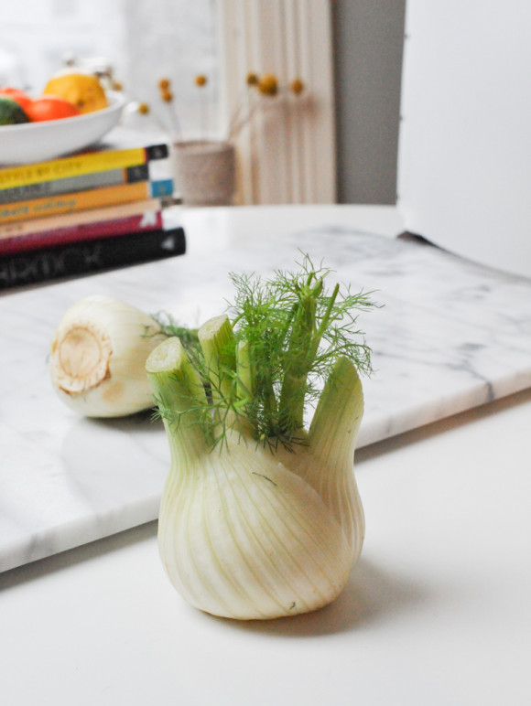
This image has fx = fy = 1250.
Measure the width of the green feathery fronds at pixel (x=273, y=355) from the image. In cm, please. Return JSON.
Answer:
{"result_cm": 6.8}
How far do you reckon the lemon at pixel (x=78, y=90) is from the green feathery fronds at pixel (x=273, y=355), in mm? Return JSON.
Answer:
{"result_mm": 936}
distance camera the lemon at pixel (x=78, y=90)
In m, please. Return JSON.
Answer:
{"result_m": 1.510}
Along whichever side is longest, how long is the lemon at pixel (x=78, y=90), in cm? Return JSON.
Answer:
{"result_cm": 7.5}
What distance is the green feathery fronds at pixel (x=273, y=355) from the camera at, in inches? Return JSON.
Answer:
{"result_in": 26.0}
